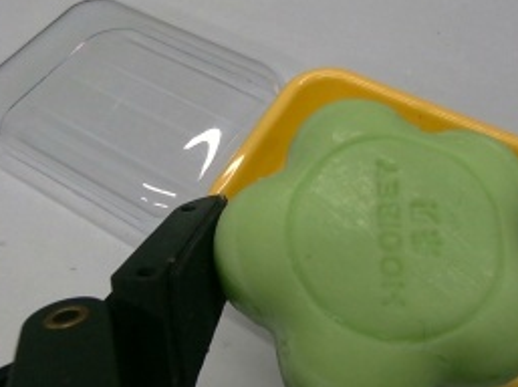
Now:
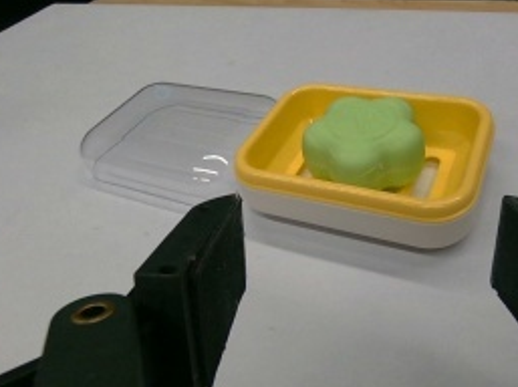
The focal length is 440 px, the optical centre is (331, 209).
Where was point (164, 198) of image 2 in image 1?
[102, 208]
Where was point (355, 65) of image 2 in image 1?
[392, 8]
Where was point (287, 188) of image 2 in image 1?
hidden
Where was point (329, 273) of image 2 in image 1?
out of view
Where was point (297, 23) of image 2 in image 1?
out of view
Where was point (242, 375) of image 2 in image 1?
out of view
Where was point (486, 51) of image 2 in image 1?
out of view
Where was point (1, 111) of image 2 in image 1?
out of view
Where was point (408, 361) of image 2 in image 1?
out of view
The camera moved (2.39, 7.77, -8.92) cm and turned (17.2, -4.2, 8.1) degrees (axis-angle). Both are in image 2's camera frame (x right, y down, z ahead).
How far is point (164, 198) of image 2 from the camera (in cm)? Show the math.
Match in image 1: (102, 208)
Lens distortion: small
Without the rotation = (102, 208) rotated by (-17.2, 4.2, -8.1) degrees = (142, 373)
Shift in y = 373 - 198 = 175 px
Pixels from centre = 373 - 209 = 164 px
Depth = (focal length · move down - pixels from centre · move ahead) / shift = (440 · 7.77 - 164 · (-8.92)) / 175 = (3418.8 - (-1462.88)) / 175 = 4881.68 / 175 = 27.9 cm
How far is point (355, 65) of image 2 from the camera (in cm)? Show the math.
Match in image 1: (392, 8)
Lens distortion: small
Without the rotation = (392, 8) rotated by (-17.2, 4.2, -8.1) degrees = (401, 143)
Shift in y = 143 - 65 = 78 px
Pixels from centre = 143 - 209 = -66 px
Depth = (focal length · move down - pixels from centre · move ahead) / shift = (440 · 7.77 - (-66) · (-8.92)) / 78 = (3418.8 - 588.72) / 78 = 2830.08 / 78 = 36.3 cm
